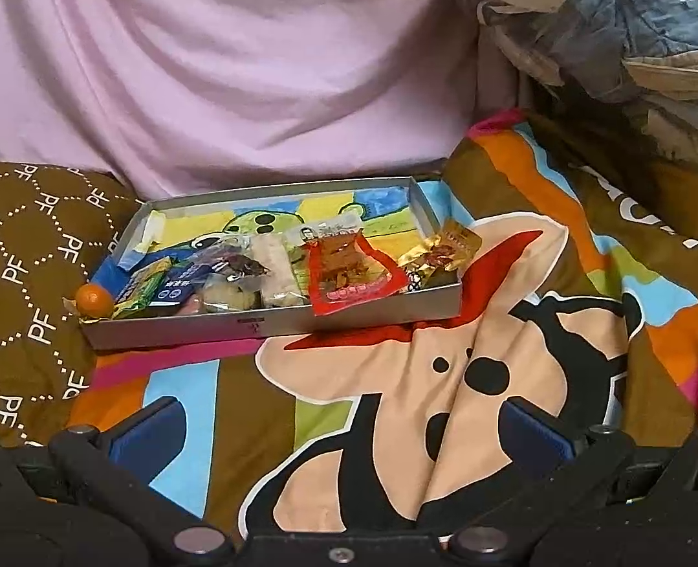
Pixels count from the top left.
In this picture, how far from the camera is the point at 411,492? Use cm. 29.3
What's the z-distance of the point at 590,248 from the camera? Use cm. 43.0
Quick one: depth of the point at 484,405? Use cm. 31.7
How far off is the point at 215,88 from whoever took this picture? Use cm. 59.5
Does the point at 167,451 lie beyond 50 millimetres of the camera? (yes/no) Yes
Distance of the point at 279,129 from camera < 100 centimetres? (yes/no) Yes
